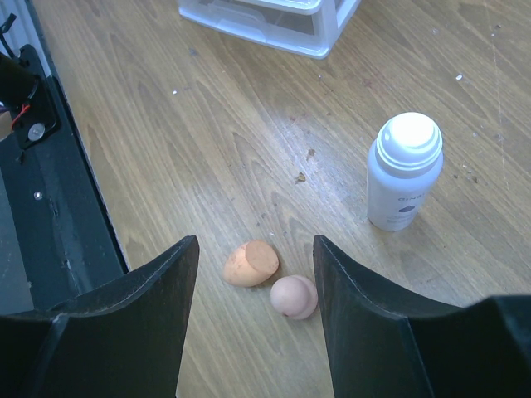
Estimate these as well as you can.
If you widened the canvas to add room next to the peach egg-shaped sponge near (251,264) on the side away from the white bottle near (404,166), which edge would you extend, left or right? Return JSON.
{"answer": "left"}
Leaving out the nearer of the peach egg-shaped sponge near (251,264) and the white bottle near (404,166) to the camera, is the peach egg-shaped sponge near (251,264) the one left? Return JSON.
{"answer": "yes"}
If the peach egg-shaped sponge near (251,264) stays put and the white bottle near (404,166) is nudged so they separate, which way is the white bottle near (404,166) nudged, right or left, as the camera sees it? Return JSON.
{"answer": "right"}
